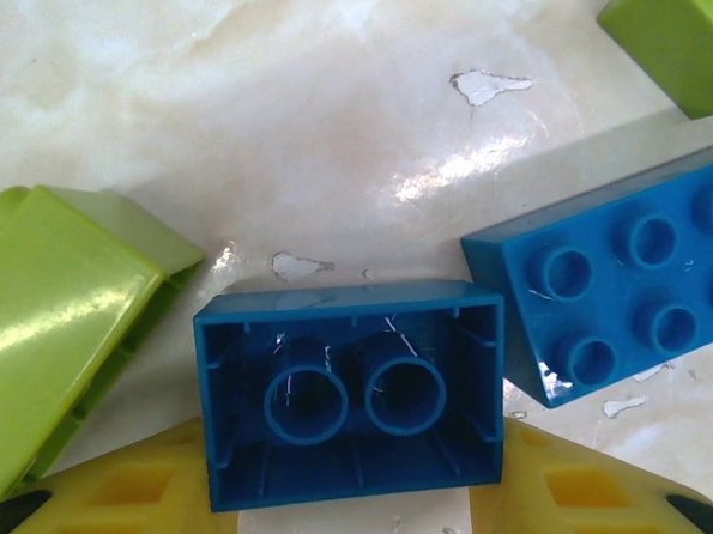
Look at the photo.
What's the depth to the desk at column 275, row 135? Use a full sentence.
Relative to the camera, the desk at column 275, row 135 sits at a depth of 91 millimetres.
At what distance from the camera does the surface at column 699, row 170 appear? Use a full sentence.
The depth of the surface at column 699, row 170 is 83 millimetres.
in the picture how much farther away the surface at column 650, row 460 is than the surface at column 658, row 485
Use a full sentence.
Relative to the surface at column 658, row 485, the surface at column 650, row 460 is further back by 43 millimetres.
Estimate depth: the surface at column 236, row 161. Use a full sentence.
The surface at column 236, row 161 lies at roughly 90 millimetres from the camera.
